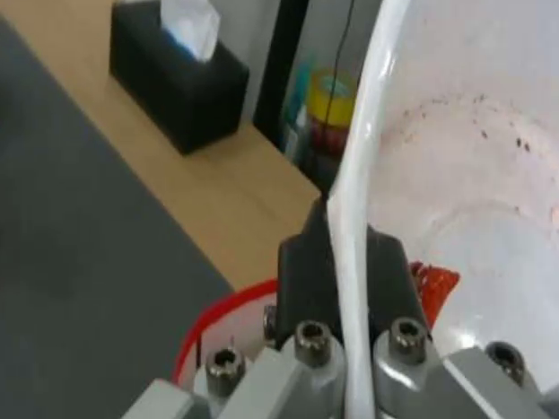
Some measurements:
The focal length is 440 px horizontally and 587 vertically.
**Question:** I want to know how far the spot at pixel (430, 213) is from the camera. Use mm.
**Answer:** 179 mm

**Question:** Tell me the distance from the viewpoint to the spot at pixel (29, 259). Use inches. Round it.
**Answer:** 20 in

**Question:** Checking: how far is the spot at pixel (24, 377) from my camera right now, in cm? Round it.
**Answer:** 42 cm

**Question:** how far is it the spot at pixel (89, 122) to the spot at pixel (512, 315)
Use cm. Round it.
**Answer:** 63 cm

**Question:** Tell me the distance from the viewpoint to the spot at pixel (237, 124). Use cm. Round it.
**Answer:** 76 cm

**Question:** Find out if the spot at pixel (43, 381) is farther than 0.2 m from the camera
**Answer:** yes

